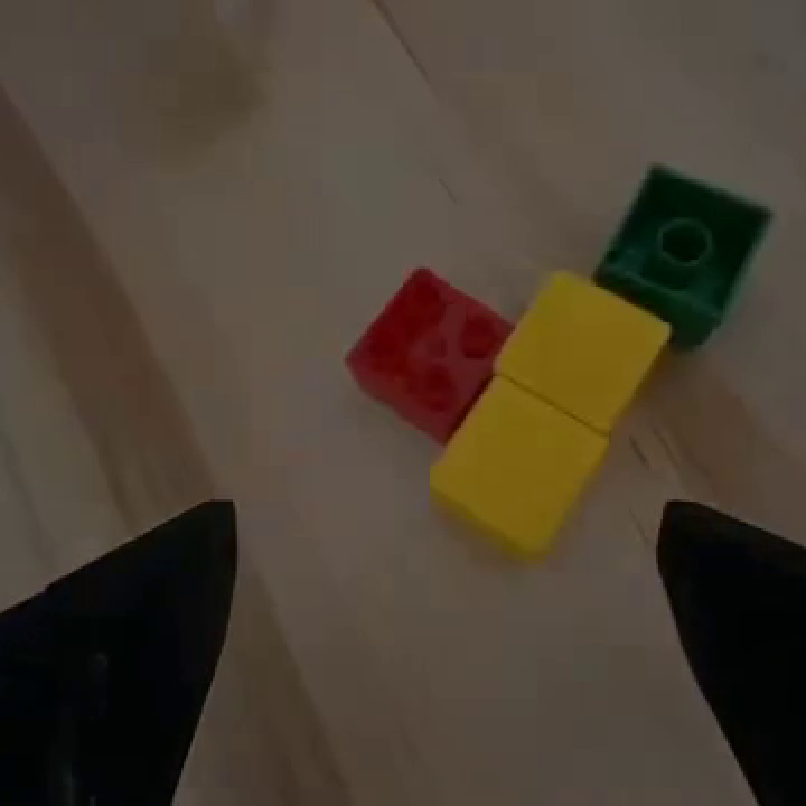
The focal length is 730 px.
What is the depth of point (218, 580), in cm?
9.2
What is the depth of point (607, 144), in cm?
21.4
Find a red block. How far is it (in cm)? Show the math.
Pixel: (428, 348)
Edges: (390, 408), (468, 295)
Apparent size = √((468 - 390)² + (408 - 295)²) = 137 px
Physical size ≈ 3.5 cm
Depth = focal length · physical size / apparent size = 730 · 3.5 / 137 = 18.6 cm
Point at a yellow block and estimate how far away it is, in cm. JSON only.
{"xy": [549, 417], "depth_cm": 16.2}
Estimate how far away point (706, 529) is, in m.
0.09
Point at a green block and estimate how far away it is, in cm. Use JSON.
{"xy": [686, 247], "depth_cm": 18.1}
